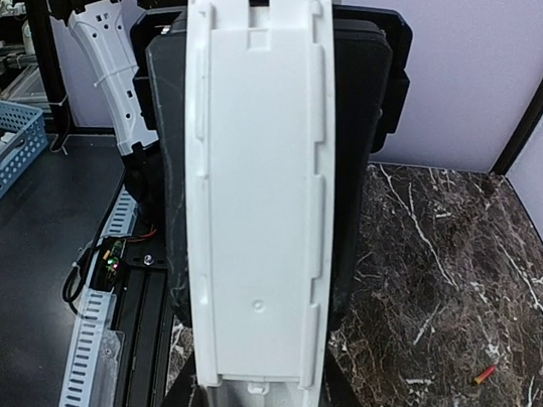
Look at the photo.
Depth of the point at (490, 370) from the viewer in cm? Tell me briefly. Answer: 39.1 cm or so.
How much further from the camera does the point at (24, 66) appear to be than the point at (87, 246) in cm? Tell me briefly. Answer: Looks like 35.2 cm.
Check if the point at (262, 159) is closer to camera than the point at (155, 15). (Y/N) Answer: Y
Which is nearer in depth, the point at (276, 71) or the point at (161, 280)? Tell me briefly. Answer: Should be the point at (276, 71).
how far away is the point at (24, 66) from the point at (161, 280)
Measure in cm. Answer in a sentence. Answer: The distance is about 87.0 cm.
